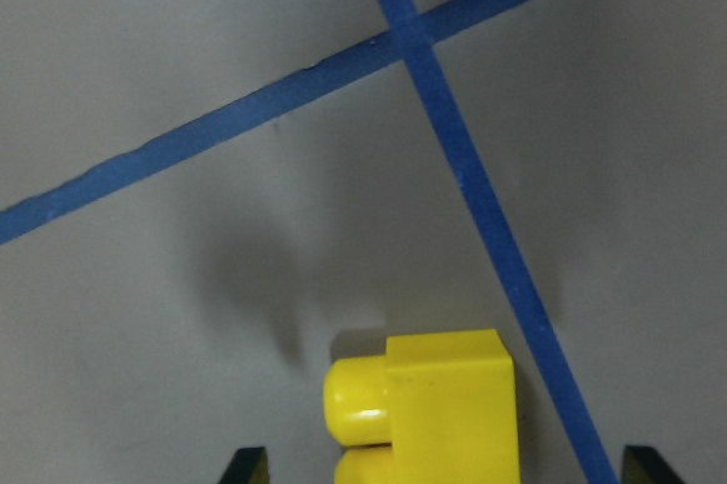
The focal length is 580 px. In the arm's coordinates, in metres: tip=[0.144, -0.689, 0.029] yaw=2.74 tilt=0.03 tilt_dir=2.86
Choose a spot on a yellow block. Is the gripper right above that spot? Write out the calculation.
Yellow block: pixel (438, 434)
Where the gripper would land: (445, 442)
Error right in the image ~ -0.002 m
Error up in the image ~ 0.002 m
Image right, in the arm's axes = (cos(yaw), sin(yaw)) = (cos(2.74), sin(2.74)) = (-0.920, 0.391)
Image up, in the arm's axes = (-sin(yaw), cos(yaw)) = (-0.391, -0.920)
Move = error right * image right + error up * image up = -0.002 * (-0.920, 0.391) + 0.002 * (-0.391, -0.920) = (0.001, -0.003) m
Goal = tip + move = (0.144, -0.689) + (0.001, -0.003) = (0.145, -0.692) m
Distance to move = sqrt(0.001**2 + (-0.003)**2) = 0.003 m
Lined up (within 0.02 m)? 0.003 < 0.02, so yes
